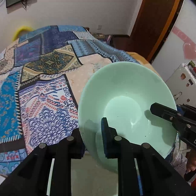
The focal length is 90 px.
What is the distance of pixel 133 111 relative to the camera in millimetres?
145

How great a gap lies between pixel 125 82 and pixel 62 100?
0.523 feet

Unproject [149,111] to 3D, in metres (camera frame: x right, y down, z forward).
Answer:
(0.090, 0.023, 0.142)

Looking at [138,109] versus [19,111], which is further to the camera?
[19,111]

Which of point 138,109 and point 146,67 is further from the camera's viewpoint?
point 138,109

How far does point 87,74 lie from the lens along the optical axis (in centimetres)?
27.0

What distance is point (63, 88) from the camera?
0.237 meters

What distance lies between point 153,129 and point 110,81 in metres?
0.108

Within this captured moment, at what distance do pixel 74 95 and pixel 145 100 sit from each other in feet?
0.548

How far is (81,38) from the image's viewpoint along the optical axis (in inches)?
16.70

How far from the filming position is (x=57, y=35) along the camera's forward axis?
0.405 m

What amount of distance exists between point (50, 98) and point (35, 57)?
26.6 cm

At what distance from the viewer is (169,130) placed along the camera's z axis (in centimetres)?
10.6

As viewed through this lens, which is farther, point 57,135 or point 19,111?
point 19,111

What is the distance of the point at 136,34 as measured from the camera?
1.557 meters

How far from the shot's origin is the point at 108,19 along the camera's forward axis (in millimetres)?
1241

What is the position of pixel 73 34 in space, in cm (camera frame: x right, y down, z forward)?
(-14.0, -36.7, 43.2)
